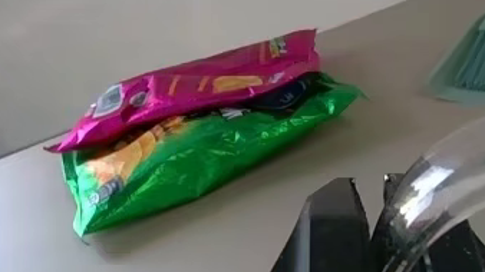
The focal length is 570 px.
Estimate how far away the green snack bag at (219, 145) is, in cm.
37.4
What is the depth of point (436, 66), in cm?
43.4
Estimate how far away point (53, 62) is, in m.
0.57
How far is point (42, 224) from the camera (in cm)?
35.8
